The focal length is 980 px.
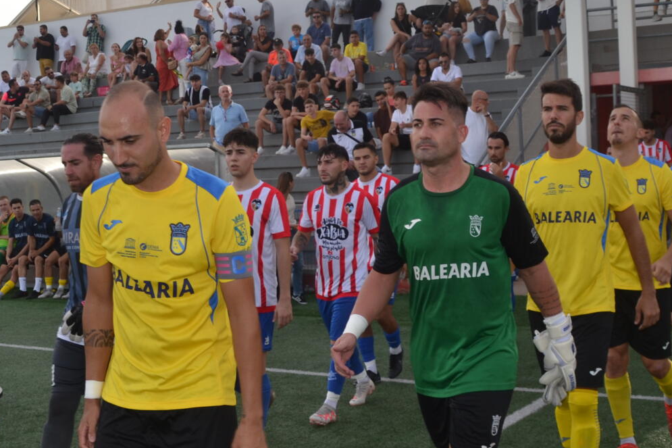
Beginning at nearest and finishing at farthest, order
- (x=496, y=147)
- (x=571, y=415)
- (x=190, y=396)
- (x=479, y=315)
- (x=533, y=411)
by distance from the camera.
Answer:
1. (x=190, y=396)
2. (x=479, y=315)
3. (x=571, y=415)
4. (x=533, y=411)
5. (x=496, y=147)

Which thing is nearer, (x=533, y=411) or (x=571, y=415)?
(x=571, y=415)

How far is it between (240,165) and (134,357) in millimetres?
3869

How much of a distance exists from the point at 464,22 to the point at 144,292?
1724 cm

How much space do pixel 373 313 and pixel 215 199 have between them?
1.06m

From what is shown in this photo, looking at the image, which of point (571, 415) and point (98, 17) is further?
point (98, 17)

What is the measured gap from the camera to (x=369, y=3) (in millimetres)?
21167

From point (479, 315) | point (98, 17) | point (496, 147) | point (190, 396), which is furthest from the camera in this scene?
point (98, 17)

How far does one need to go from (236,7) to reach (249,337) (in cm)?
2165

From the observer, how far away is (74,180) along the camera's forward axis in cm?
513

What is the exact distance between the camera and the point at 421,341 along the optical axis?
4065mm

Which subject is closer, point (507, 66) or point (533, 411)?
point (533, 411)

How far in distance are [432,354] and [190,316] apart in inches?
45.4

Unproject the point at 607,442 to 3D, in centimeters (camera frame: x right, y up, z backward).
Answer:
(176, -142, -653)

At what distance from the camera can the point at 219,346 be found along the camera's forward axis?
3379mm

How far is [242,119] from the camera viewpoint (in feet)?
58.0

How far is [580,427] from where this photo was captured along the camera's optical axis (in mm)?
4957

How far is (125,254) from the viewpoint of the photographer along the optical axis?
3332 millimetres

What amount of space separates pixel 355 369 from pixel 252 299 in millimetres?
4612

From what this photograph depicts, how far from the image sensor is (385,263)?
13.6 feet

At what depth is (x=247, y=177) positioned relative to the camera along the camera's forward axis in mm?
7312

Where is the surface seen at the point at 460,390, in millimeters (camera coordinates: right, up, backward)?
(489, -661, -3937)

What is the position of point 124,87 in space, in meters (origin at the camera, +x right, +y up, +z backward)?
(-0.71, 0.46, -3.23)
